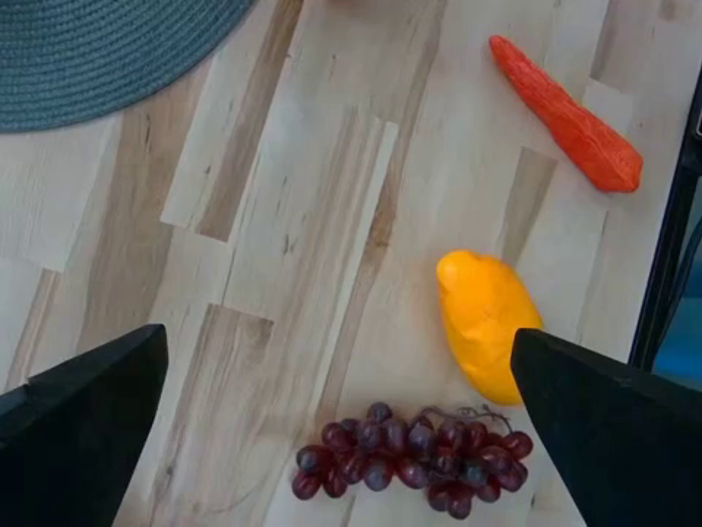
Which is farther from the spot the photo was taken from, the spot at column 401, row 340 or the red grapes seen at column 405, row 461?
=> the spot at column 401, row 340
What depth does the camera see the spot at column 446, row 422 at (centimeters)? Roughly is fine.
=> 31 centimeters
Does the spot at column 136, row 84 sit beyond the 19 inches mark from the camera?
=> no
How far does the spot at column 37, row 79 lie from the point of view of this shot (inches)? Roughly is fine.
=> 10 inches
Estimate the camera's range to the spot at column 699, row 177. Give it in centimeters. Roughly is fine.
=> 39 centimeters
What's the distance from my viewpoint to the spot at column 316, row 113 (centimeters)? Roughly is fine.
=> 31 centimeters
